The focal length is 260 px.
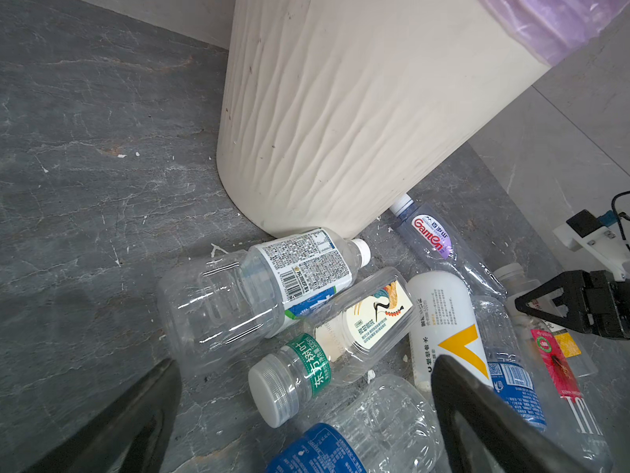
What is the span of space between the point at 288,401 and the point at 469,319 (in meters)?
0.19

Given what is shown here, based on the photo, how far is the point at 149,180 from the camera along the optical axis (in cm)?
26.0

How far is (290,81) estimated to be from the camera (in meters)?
0.17

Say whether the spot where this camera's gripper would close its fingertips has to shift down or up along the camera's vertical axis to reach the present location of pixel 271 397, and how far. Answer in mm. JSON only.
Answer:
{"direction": "down", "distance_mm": 51}

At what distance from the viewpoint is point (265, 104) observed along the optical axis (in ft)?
0.64

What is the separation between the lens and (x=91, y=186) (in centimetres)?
23.1

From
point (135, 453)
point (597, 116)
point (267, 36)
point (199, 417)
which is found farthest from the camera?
point (597, 116)

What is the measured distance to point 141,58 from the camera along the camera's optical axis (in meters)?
0.34

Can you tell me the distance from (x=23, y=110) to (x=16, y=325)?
19.6 cm

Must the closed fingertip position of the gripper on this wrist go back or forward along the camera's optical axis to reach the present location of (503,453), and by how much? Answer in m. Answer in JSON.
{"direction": "back", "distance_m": 0.032}

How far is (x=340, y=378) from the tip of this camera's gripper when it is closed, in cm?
12.5

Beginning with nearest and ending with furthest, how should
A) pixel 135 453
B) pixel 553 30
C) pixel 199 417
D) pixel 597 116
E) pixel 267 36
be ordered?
pixel 135 453
pixel 553 30
pixel 267 36
pixel 199 417
pixel 597 116

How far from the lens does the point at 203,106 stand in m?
0.35

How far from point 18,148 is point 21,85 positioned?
82mm

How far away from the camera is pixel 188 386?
7.67 inches

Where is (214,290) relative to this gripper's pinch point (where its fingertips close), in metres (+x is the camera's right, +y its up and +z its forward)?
(-0.063, 0.014, 0.077)

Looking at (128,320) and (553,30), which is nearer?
(553,30)

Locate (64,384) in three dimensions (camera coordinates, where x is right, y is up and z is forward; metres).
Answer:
(-0.158, -0.087, 0.166)

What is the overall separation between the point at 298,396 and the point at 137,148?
0.899ft

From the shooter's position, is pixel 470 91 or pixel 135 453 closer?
pixel 135 453

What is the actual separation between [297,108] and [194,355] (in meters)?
0.16

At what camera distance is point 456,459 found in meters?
0.08

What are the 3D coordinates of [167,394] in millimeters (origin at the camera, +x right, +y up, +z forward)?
(-49, -49, 88)

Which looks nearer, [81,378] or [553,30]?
[553,30]

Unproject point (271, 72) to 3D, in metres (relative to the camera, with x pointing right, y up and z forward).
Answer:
(-0.030, 0.106, 0.177)

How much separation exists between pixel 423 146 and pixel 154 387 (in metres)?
0.20

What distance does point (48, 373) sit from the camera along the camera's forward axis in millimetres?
165
